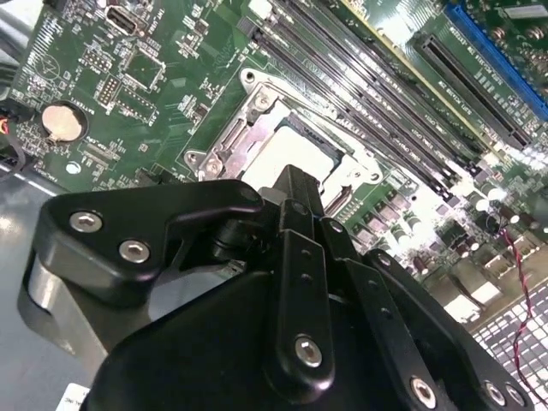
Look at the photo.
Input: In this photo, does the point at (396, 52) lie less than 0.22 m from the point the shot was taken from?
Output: yes
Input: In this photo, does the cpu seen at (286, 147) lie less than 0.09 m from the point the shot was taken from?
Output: no
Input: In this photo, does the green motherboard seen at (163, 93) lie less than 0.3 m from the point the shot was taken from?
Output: yes
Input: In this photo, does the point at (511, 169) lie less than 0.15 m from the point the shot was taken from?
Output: no
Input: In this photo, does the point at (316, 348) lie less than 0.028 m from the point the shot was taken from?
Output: no
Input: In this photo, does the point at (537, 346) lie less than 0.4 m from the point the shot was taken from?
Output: yes
